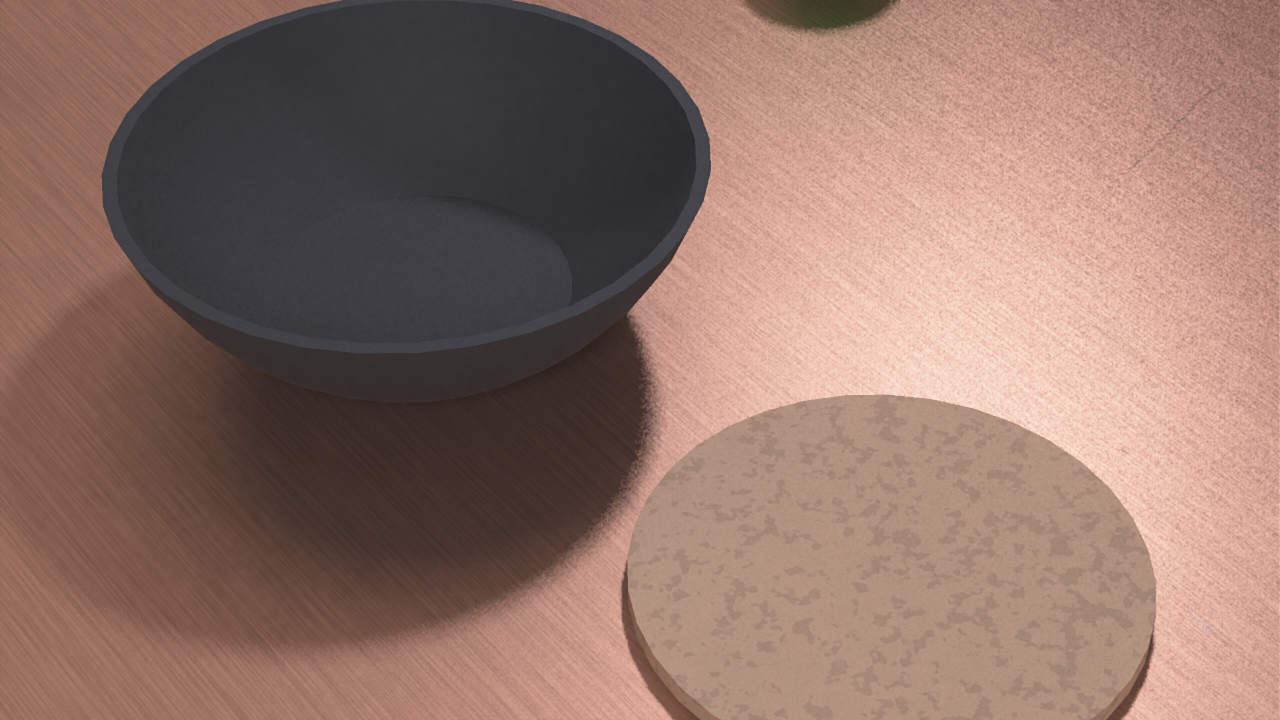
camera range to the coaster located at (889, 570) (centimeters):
46
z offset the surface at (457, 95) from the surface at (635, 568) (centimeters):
9
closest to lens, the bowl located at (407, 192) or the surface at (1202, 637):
surface at (1202, 637)
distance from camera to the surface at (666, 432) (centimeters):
50
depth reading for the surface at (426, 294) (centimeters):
52
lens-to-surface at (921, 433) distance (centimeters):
49
